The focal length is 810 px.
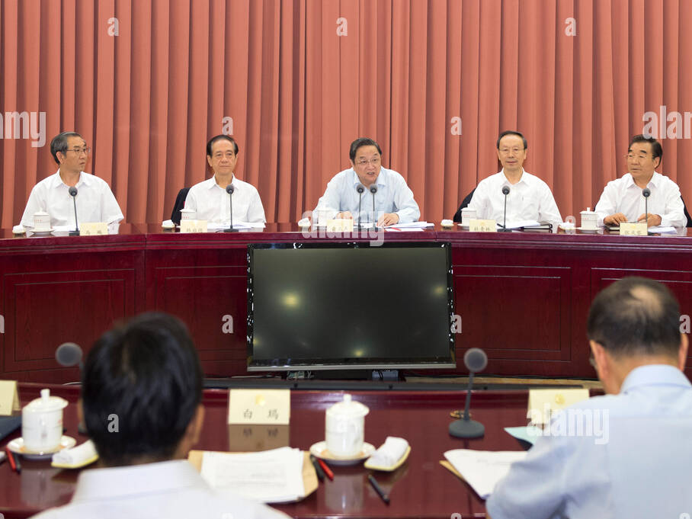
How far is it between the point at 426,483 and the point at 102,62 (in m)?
4.90

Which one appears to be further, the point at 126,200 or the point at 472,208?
the point at 126,200

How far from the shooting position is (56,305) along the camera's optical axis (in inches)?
136

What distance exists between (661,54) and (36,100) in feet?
14.5

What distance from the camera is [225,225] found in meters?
3.97

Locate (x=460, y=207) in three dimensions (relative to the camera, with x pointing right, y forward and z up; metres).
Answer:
(0.64, 4.53, 0.29)

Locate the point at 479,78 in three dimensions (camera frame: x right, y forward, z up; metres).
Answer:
(0.97, 5.87, 1.31)

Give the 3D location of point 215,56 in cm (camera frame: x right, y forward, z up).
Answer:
(-92, 568, 143)

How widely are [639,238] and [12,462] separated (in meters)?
2.88

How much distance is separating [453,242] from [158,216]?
2.85 m

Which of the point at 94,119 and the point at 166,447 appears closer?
the point at 166,447

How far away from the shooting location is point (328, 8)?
571 cm

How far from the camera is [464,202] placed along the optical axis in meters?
4.54

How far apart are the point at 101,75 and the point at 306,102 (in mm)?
1424

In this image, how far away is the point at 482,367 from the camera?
142 centimetres

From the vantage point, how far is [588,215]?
12.6 ft

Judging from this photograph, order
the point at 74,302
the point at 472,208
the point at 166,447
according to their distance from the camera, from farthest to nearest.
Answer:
the point at 472,208
the point at 74,302
the point at 166,447

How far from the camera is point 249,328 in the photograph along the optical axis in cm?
262

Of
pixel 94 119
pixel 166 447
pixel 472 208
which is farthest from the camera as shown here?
pixel 94 119

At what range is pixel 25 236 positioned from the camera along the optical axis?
3.51 m

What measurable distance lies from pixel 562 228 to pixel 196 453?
9.61 ft

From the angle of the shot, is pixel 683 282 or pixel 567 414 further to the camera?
pixel 683 282

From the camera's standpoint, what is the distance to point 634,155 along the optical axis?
443 centimetres
